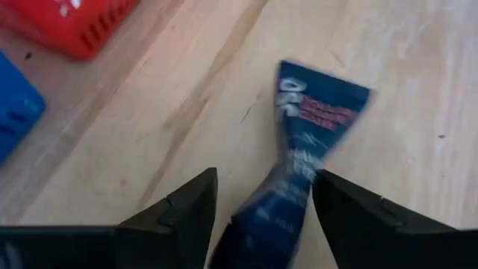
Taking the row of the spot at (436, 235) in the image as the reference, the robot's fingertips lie above it.
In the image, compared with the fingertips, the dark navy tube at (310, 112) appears higher.
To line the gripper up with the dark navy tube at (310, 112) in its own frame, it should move 20 mm to the right and 29 mm up.
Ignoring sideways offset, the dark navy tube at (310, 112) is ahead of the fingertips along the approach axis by 6 mm.
